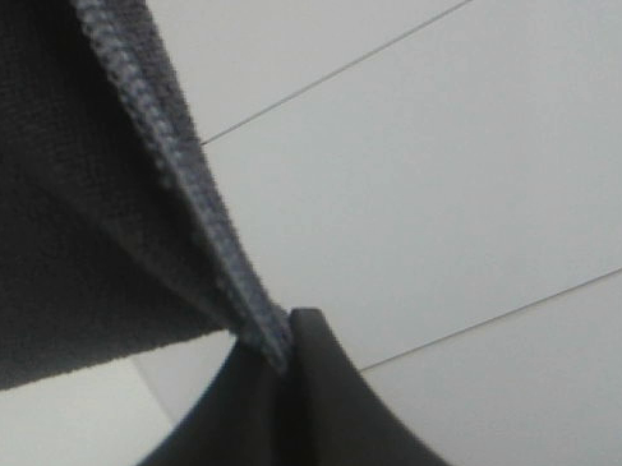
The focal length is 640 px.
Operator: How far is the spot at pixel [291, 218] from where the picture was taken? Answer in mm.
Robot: 786 mm.
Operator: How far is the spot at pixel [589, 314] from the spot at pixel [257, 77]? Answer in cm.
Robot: 47.9 cm.
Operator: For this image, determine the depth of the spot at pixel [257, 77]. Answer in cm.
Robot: 72.9 cm.
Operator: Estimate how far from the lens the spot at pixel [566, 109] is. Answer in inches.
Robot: 27.6 in.
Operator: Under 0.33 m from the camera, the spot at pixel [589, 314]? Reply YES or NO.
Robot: NO.
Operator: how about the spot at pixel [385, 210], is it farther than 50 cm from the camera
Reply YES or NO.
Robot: YES.
